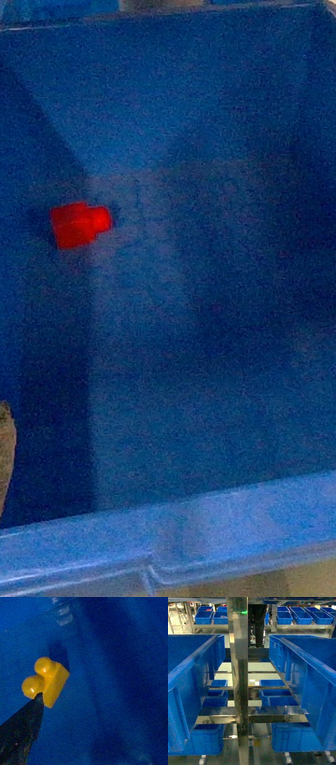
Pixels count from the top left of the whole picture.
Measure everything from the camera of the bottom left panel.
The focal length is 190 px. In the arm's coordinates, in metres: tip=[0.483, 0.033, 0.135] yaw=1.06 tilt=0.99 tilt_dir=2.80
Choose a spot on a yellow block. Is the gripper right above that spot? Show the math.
Yellow block: at (45, 681)
Going straight down, the gripper lands at: (144, 732)
Error right in the image ≈ -0.132 m
Error up in the image ≈ 0.073 m
Image right, in the arm's axes = (cos(yaw), sin(yaw)) = (cos(1.06), sin(1.06)) = (0.489, 0.872)
Image up, in the arm's axes = (-sin(yaw), cos(yaw)) = (-0.872, 0.489)
Move = error right × image right + error up × image up = -0.132 × (0.489, 0.872) + 0.073 × (-0.872, 0.489) = (-0.128, -0.079) m
Target = tip + move = (0.483, 0.033) + (-0.128, -0.079) = (0.355, -0.046) m
Distance to move = √((-0.128)² + (-0.079)²) = 0.150 m
Lined up (within 0.02 m)? 0.150 ≥ 0.02, so no
